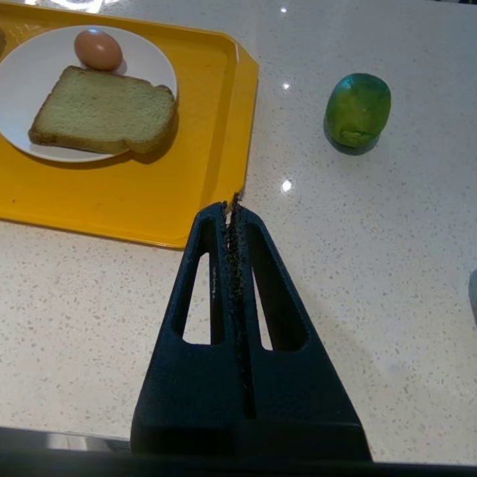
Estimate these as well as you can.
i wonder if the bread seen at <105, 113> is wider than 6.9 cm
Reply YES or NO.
YES.
